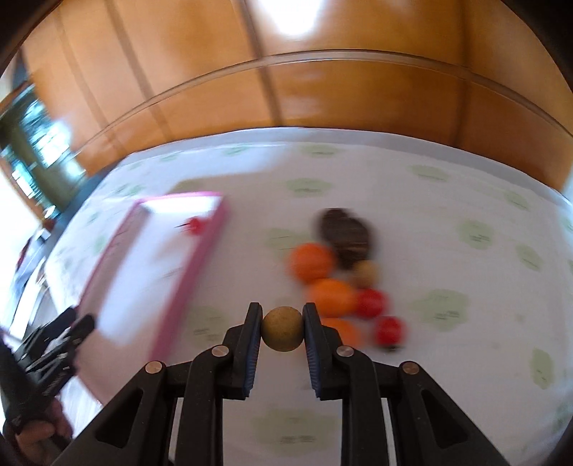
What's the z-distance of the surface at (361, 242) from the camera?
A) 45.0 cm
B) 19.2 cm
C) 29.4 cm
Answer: B
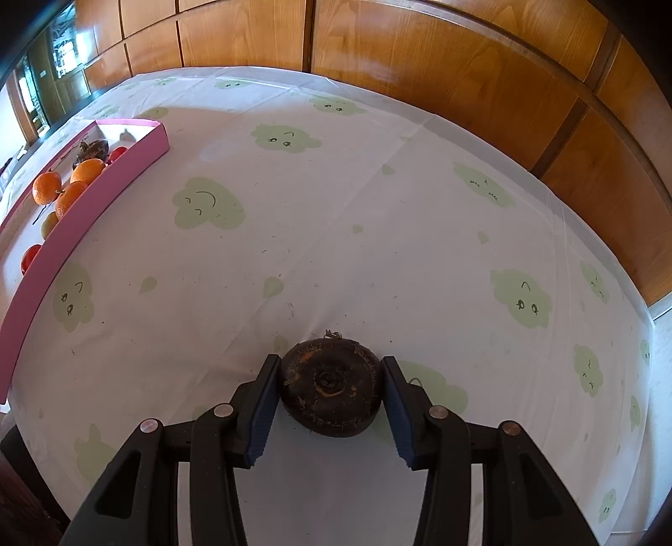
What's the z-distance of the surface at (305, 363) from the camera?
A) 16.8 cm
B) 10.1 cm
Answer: B
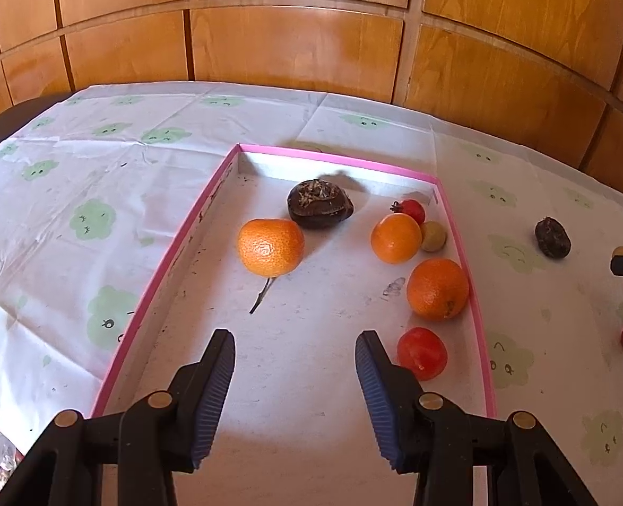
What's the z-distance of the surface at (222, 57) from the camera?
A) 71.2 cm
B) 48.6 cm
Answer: B
